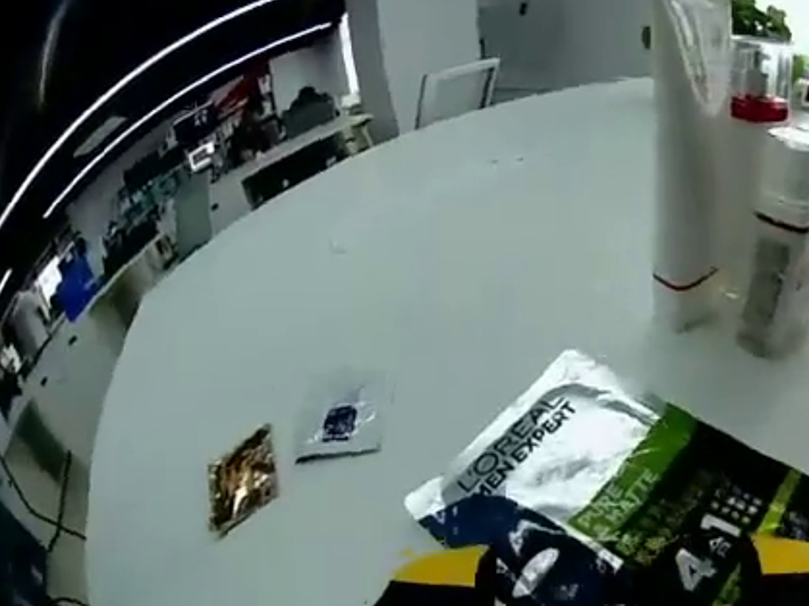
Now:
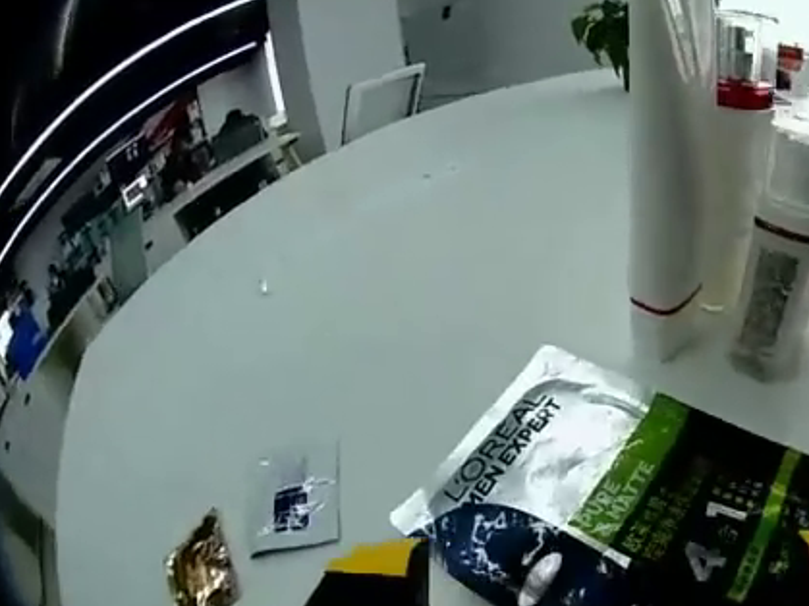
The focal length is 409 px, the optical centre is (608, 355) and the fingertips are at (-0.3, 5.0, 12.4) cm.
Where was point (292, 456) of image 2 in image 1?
[347, 383]
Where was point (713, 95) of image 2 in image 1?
[727, 108]
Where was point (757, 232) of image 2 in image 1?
[757, 223]
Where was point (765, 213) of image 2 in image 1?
[764, 207]
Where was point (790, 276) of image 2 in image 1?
[784, 262]
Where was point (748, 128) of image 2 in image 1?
[759, 136]
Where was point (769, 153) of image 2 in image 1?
[769, 156]
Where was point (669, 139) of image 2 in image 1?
[680, 143]
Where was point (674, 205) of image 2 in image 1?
[687, 197]
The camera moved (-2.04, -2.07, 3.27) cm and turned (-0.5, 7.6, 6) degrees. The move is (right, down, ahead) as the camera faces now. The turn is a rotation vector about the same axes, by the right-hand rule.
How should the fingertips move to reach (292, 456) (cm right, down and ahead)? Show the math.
Match in image 1: (347, 383)
Lens distortion: too large to triangulate
Depth by eye ≈ 16.9 cm
Right of the camera ≈ -17.2 cm
Down from the camera ≈ 5.5 cm
From the fingertips = (right, down, depth) - fingertips = (-17.2, 5.5, 16.9) - (-0.3, 5.0, 12.4) = (-16.9, 0.5, 4.5) cm
Between the fingers? no
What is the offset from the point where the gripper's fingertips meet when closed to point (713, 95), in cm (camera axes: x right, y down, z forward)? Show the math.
Match in image 1: (727, 108)
Lens distortion: noticeable, but triangulation still works here
With the camera's turn undone = (727, 108) rotated by (0.5, -7.6, -6) degrees = (645, 101)
Disparity in x = 645 - 713 = -68 px
Pixels from centre = 645 - 608 = 37 px
Depth = (focal length * move right - pixels from centre * move ahead) / disparity = (409 * (-2.04) - 37 * 3.27) / (-68) = (-834.36 - 120.99) / (-68) = -955.35 / (-68) = 14.0 cm
Right of the camera ≈ 4.3 cm
Down from the camera ≈ -10.7 cm
From the fingertips = (right, down, depth) - fingertips = (4.3, -10.7, 14.0) - (-0.3, 5.0, 12.4) = (4.6, -15.7, 1.6) cm
Between the fingers? no
